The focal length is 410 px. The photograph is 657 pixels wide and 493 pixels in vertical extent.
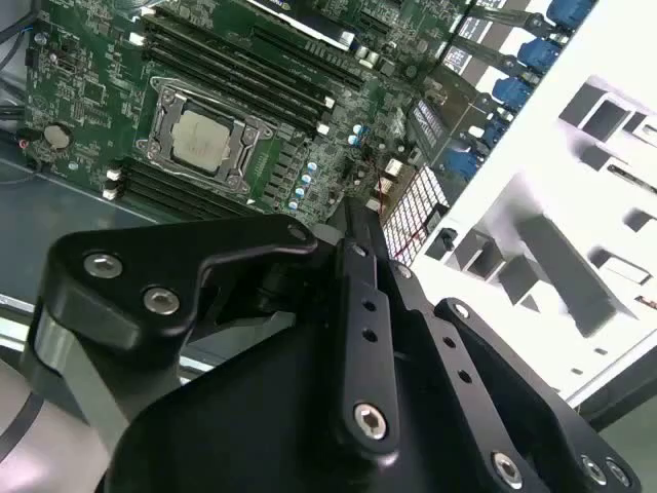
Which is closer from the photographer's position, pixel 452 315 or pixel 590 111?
pixel 452 315

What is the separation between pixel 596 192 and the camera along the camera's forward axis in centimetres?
36.6

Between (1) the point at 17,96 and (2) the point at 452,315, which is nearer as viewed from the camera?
(2) the point at 452,315

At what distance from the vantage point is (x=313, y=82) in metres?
0.31

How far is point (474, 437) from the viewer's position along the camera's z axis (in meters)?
0.07

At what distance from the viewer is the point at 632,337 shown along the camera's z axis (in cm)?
46.6

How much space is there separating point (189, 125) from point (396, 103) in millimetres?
168

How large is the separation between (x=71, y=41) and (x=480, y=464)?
376mm

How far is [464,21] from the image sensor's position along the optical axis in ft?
0.94

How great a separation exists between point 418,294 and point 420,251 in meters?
0.10

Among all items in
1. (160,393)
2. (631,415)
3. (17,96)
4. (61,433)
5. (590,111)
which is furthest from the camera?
(631,415)

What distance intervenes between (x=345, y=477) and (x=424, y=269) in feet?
0.56

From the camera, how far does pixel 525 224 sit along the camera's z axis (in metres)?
0.39

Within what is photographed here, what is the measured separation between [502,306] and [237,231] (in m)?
0.42

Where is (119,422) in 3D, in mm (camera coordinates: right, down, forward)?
(-33, 28, 63)

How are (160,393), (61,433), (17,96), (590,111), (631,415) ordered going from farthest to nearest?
(631,415) → (61,433) → (17,96) → (590,111) → (160,393)

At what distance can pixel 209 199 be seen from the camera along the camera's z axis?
37.0 cm

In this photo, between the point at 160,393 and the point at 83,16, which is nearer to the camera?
the point at 160,393

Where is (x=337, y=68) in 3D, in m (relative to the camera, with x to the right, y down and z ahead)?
(0.008, -0.132, 0.306)

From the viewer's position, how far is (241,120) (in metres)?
0.33

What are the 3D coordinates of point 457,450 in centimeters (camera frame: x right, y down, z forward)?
(2.3, 3.6, 7.0)

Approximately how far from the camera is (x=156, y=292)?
0.07 m

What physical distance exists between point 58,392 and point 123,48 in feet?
1.00
